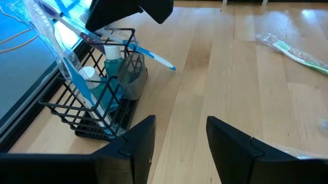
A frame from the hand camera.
I can touch the white cap at pixel (112, 51) with my fingertips by moving nine centimetres left, three centimetres up and fifteen centimetres forward.
